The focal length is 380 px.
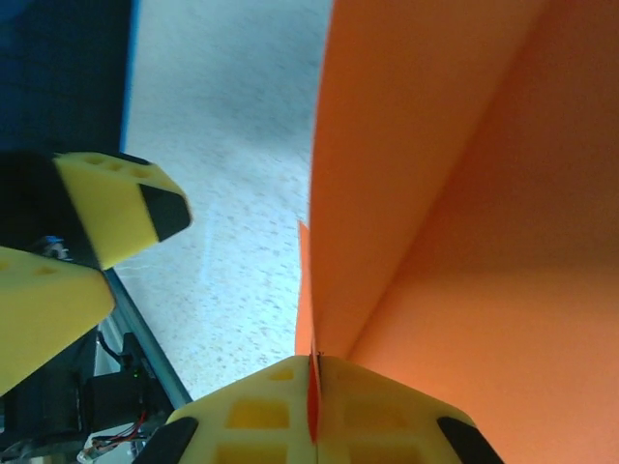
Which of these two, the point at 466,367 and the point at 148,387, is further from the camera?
the point at 148,387

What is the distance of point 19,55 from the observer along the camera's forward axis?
555 mm

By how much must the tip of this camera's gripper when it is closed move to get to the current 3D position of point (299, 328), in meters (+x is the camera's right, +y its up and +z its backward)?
(-0.009, -0.025, -0.153)

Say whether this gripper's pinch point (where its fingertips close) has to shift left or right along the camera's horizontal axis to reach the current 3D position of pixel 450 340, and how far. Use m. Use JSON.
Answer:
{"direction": "right", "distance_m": 0.060}

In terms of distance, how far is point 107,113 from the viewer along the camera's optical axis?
2.105ft

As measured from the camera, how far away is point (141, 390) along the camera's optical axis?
1.476 ft

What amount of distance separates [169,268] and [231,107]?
0.21 m

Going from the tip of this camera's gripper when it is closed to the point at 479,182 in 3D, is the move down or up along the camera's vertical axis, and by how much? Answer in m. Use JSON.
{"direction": "up", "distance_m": 0.057}

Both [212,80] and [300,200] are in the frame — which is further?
[212,80]

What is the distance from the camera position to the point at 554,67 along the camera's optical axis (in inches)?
5.41

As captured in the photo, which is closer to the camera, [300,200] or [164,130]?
[300,200]

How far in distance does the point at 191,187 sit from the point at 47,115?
38.5 cm

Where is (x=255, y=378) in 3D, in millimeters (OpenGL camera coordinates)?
(-11, -29, -78)

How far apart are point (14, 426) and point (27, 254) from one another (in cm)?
36.7

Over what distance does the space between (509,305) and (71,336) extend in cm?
15.3

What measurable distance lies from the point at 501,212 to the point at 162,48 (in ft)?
1.55

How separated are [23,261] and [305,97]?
0.19 m

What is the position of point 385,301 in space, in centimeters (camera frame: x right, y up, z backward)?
(3.8, -3.3, -19.3)

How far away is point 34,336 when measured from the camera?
100mm

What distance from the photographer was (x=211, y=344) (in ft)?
1.14

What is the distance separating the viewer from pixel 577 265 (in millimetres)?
132

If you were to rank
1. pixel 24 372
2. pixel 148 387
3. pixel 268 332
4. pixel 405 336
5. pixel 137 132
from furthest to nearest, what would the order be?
1. pixel 137 132
2. pixel 148 387
3. pixel 268 332
4. pixel 405 336
5. pixel 24 372

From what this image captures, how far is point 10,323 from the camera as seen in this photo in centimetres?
9.5

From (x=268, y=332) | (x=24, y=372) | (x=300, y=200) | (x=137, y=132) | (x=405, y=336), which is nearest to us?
(x=24, y=372)

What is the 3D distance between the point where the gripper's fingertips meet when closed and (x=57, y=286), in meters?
0.07

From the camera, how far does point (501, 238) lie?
0.15 meters

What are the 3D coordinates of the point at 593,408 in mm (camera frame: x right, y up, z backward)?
(95, -58, -126)
